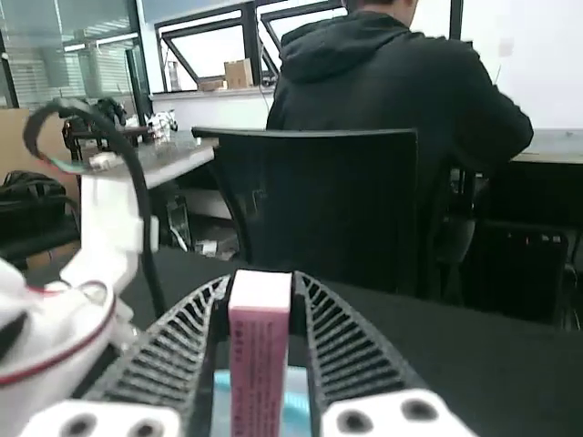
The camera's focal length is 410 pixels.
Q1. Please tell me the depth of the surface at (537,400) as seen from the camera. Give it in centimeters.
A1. 31.6

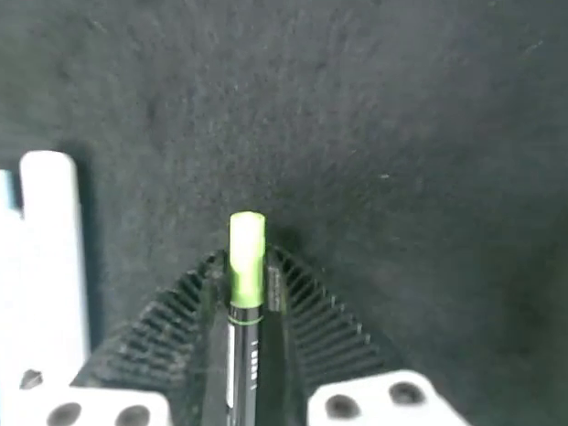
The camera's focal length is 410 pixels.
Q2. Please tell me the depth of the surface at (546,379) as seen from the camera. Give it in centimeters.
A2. 15.1

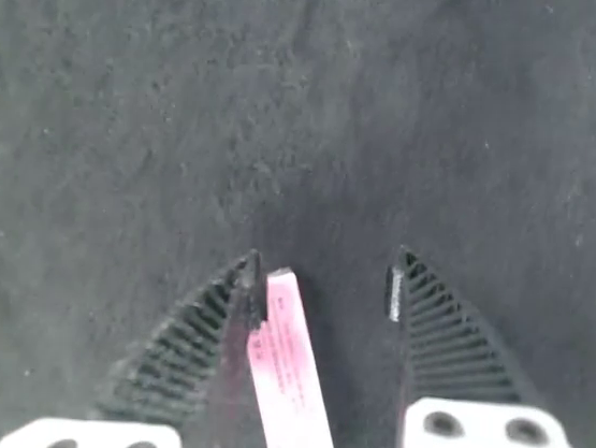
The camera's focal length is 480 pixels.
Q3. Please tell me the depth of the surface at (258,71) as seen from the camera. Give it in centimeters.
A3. 13.3

